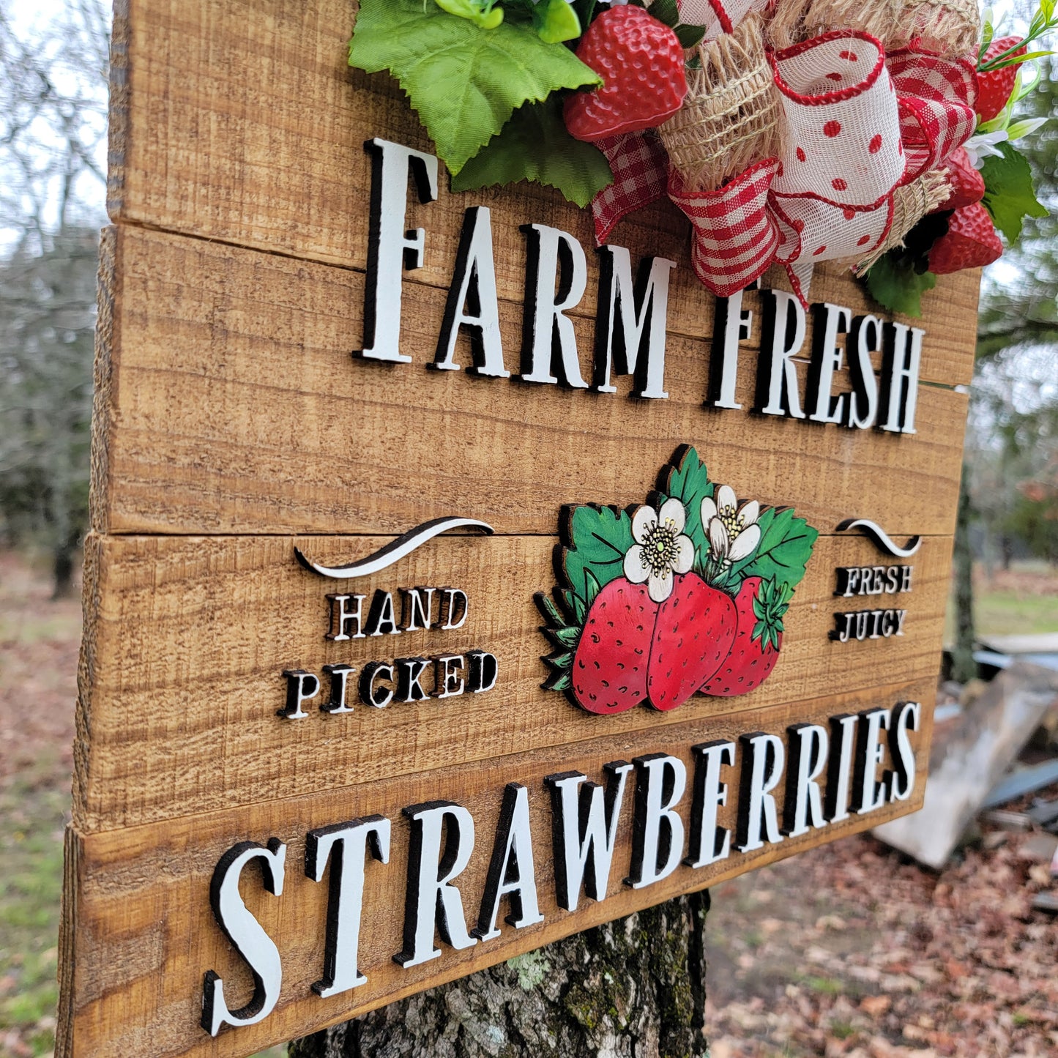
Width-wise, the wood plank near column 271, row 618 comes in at 7.7 cm.
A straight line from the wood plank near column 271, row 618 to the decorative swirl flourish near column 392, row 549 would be 4.8 cm long.
